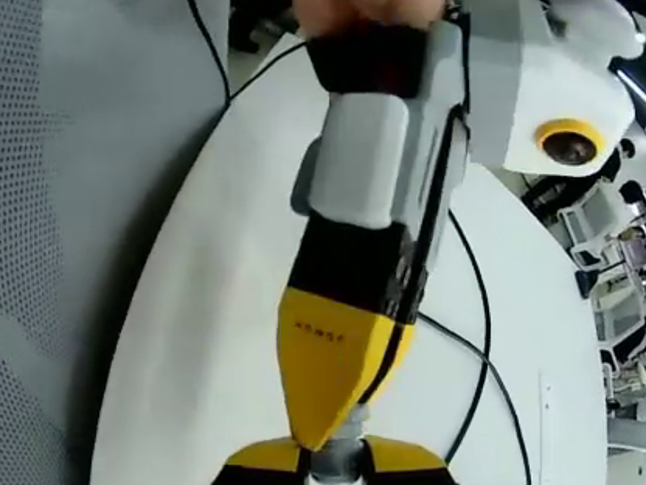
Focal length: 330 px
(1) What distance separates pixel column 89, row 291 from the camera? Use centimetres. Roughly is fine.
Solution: 18 cm
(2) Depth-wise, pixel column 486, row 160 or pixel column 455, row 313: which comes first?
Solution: Pixel column 486, row 160
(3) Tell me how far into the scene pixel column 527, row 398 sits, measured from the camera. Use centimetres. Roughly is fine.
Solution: 38 cm
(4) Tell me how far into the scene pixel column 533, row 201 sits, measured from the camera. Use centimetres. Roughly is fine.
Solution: 304 cm
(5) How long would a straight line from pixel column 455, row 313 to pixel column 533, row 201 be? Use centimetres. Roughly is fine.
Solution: 346 cm
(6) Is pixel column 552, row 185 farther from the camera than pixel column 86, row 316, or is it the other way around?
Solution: Pixel column 552, row 185
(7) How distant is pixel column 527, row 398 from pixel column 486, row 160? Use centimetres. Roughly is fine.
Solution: 42 cm
